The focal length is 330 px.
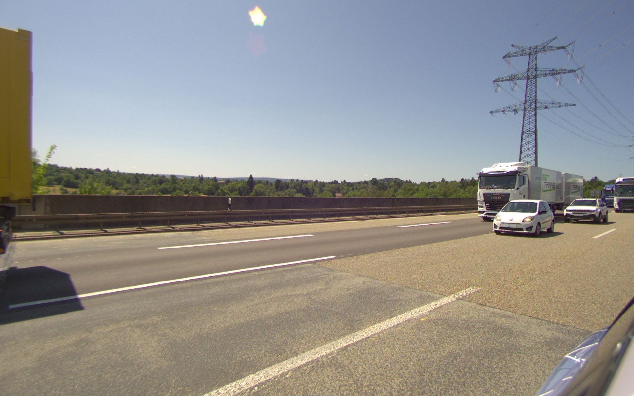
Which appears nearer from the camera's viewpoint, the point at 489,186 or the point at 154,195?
the point at 154,195

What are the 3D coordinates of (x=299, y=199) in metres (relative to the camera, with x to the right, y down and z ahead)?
(-0.82, 0.29, 20.06)

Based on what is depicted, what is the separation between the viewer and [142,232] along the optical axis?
1270cm

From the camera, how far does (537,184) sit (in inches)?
860

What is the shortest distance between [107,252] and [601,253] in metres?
13.2

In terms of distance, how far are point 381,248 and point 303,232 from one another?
478 centimetres

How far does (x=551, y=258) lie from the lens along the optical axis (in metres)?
8.30

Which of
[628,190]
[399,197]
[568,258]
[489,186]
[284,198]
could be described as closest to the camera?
[568,258]

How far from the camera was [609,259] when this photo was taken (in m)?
8.20

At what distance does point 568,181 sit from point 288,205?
24220mm

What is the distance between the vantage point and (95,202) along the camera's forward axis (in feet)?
43.2

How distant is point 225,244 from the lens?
10101 mm

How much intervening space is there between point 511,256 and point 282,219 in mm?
12239

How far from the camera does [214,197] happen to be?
16482 millimetres

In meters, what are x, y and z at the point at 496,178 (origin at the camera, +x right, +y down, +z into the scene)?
(12.53, -1.06, 22.36)

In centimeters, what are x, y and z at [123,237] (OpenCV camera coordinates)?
(-662, 145, 1147)

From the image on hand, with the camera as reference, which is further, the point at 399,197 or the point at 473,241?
the point at 399,197

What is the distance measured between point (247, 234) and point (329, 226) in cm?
487

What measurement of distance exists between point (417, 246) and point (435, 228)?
21.2 ft

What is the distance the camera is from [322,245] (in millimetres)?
10151

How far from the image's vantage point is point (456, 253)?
29.2 feet

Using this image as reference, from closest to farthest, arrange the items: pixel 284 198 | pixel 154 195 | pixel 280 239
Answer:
pixel 280 239, pixel 154 195, pixel 284 198
